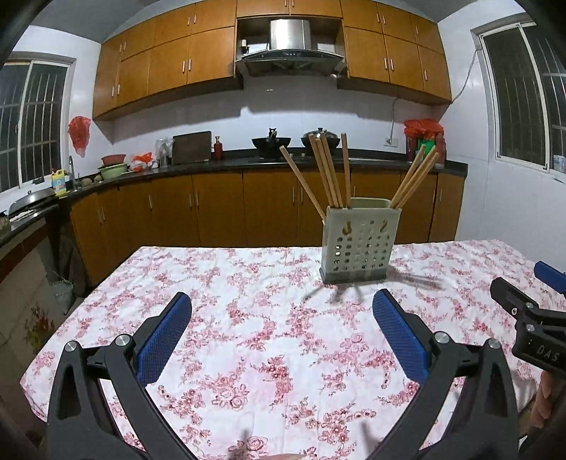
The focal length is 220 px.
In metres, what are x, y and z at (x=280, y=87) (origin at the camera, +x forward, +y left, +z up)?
(1.748, 0.019, 1.341)

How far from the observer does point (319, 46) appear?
1.571 m

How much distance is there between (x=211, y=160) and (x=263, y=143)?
24.20 inches

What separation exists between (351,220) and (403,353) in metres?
0.283

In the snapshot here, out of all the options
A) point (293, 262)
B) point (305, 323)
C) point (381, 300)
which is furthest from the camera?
point (293, 262)

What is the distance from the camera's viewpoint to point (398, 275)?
0.398 metres

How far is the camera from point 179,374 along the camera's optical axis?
0.654 feet

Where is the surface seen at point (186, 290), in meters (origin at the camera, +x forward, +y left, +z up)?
(0.365, 0.177, -0.111)

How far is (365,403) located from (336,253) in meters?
0.252

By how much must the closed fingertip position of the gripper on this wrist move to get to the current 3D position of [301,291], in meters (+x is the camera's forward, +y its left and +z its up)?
(0.238, -0.033, -0.073)

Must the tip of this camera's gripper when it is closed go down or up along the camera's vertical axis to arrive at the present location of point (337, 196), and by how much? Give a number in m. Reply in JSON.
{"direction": "up", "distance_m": 0.085}

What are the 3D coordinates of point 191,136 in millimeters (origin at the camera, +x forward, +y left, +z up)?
(1859, 887, 910)

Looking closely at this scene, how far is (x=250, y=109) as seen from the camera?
182.3 centimetres

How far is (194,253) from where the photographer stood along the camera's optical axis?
0.501 metres

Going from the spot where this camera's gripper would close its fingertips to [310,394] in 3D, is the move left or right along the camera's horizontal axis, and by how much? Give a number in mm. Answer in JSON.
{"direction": "right", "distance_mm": 31}

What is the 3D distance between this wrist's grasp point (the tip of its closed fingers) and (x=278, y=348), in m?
0.169

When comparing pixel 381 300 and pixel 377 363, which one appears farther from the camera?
pixel 377 363

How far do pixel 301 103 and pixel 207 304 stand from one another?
199.0 cm

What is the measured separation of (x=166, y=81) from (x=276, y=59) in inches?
37.83

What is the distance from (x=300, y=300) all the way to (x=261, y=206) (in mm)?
1258

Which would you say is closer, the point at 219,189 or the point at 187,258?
the point at 187,258

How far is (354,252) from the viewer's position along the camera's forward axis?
1.206 feet

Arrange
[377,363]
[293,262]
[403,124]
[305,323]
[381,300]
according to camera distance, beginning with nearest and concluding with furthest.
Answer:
[381,300]
[377,363]
[305,323]
[293,262]
[403,124]

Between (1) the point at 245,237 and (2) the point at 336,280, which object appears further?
(1) the point at 245,237

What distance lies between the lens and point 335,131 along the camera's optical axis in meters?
1.892

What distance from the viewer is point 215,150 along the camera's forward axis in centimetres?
189.7

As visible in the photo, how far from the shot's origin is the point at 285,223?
1.606 metres
